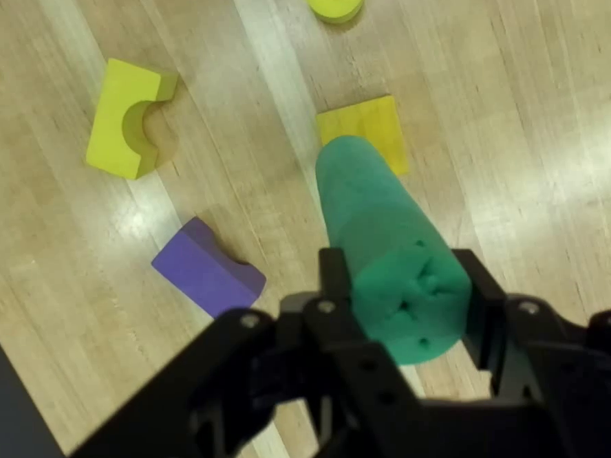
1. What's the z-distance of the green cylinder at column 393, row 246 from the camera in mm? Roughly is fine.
~141 mm.
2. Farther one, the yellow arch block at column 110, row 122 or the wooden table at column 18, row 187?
The wooden table.
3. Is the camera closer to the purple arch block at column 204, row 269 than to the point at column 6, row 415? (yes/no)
Yes.
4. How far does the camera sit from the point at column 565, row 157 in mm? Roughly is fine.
~358 mm.
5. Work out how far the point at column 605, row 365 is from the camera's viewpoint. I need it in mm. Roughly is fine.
~112 mm.
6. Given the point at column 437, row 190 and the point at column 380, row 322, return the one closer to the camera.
The point at column 380, row 322.
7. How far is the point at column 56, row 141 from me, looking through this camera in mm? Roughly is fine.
~391 mm.
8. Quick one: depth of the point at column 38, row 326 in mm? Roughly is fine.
~439 mm.
